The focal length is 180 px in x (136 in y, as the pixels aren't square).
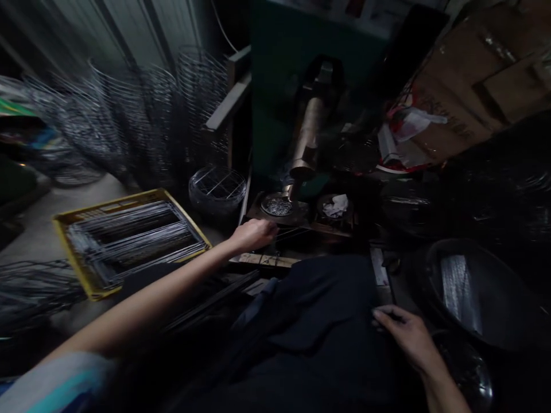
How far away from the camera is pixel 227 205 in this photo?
2.869ft

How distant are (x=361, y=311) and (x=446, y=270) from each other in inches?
20.63

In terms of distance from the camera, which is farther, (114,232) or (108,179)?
(108,179)

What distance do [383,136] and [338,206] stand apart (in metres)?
0.517

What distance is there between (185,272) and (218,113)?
39.2 centimetres

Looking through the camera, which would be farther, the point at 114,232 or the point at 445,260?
the point at 114,232

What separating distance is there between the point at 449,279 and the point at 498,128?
34.32 inches

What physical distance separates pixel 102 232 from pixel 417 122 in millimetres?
1416

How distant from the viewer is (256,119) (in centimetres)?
56.1

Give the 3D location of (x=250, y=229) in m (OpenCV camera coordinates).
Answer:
(-0.045, 0.060, 0.371)

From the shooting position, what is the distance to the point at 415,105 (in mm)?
708

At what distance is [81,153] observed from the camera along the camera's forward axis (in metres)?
1.026

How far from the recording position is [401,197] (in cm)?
75.3

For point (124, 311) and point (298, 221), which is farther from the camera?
point (298, 221)

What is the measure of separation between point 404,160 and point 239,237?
79.8 cm

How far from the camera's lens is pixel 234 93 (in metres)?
0.428

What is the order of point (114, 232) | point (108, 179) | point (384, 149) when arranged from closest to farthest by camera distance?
point (384, 149)
point (114, 232)
point (108, 179)

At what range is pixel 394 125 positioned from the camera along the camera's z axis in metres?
0.507

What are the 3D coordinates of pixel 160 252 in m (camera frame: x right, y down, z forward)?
(-0.563, 0.308, 1.023)

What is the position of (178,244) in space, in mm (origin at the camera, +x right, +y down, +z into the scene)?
(-477, 253, 1015)

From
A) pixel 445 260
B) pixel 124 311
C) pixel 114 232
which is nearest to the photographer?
pixel 124 311

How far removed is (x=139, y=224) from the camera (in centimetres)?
104.2

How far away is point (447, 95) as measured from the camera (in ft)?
2.179
